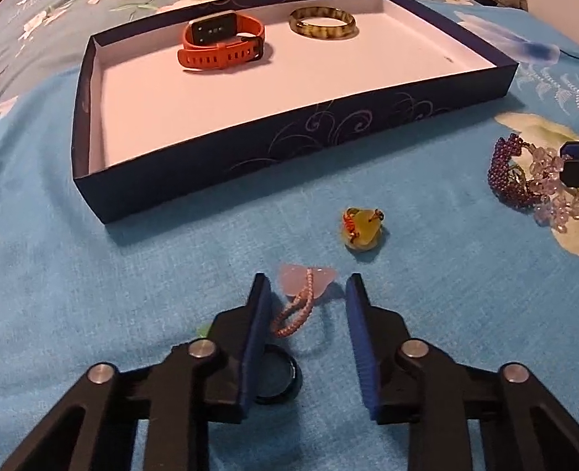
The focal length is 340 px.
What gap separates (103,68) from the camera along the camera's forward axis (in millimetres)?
230

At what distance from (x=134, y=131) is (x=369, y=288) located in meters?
0.16

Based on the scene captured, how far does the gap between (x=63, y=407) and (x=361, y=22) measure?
35.2 centimetres

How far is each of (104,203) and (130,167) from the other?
2.4cm

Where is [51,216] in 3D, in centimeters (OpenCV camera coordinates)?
(-12.8, -0.6, 15.0)

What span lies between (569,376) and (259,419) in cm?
13.4

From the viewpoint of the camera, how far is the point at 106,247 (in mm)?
143

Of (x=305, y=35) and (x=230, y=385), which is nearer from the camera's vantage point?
(x=230, y=385)

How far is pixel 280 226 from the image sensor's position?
0.15 m

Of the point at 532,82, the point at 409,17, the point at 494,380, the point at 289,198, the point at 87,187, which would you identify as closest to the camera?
the point at 494,380

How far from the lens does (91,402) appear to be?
0.197ft

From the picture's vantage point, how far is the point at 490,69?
182mm

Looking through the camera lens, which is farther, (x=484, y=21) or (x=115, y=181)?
(x=484, y=21)

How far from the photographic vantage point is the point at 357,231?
0.455 ft

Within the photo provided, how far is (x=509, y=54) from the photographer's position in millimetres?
266

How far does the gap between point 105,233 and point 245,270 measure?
0.07 metres

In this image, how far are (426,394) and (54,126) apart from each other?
0.846ft

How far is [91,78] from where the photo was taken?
199 mm

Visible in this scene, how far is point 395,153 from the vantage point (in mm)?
177

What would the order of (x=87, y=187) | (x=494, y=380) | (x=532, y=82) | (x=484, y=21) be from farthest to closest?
(x=484, y=21)
(x=532, y=82)
(x=87, y=187)
(x=494, y=380)

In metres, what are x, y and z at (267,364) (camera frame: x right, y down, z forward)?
(-0.008, 0.047, 0.117)

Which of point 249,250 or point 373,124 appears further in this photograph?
point 373,124

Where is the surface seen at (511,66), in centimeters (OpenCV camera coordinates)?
(16.5, -12.1, 18.9)
